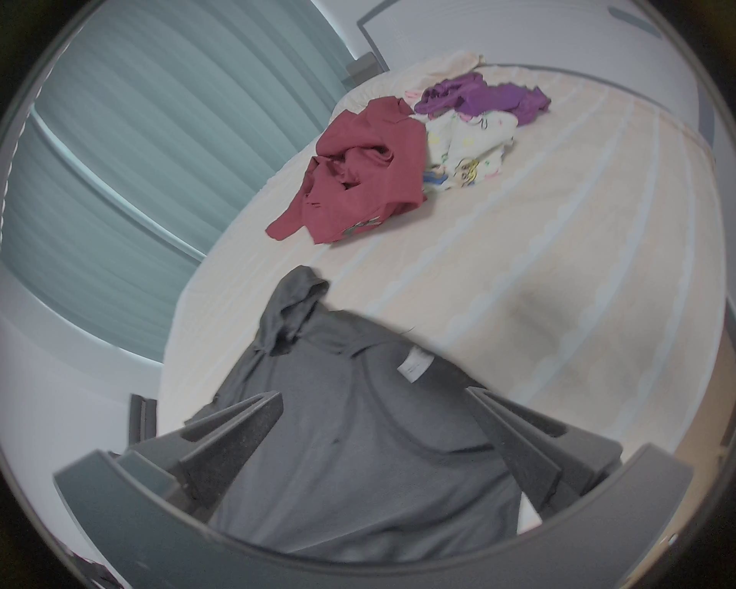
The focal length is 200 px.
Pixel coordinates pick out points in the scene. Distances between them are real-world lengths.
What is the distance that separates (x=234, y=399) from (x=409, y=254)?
34.9cm

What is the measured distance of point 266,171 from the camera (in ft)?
3.727

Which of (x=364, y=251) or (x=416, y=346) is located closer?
(x=416, y=346)

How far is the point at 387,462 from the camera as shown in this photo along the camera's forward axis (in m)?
0.135

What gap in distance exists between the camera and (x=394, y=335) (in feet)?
0.587

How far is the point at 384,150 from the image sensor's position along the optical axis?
0.260m

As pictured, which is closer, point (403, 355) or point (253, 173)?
point (403, 355)

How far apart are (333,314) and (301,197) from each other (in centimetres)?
25.7

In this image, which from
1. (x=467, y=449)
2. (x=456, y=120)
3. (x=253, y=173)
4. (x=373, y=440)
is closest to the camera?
(x=467, y=449)

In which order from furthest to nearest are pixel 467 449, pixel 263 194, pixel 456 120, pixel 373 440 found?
pixel 263 194 > pixel 456 120 > pixel 373 440 > pixel 467 449

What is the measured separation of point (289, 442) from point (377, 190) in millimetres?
296

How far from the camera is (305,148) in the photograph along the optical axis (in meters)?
0.874

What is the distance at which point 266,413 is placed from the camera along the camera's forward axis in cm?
7.4

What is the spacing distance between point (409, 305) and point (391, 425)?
0.111 m

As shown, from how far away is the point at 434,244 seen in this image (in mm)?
206

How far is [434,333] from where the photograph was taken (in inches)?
6.53

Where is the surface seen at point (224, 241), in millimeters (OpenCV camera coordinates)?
(-725, -268, 854)

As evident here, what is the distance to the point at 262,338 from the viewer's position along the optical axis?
0.262m

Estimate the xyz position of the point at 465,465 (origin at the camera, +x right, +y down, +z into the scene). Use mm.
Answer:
(71, 124, 107)

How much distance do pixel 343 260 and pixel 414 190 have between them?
13.4 centimetres

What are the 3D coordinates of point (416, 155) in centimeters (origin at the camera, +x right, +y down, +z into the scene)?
(5.4, -15.5, 19.1)

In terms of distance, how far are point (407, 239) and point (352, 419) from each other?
20.2cm

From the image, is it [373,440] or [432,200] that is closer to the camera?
[373,440]
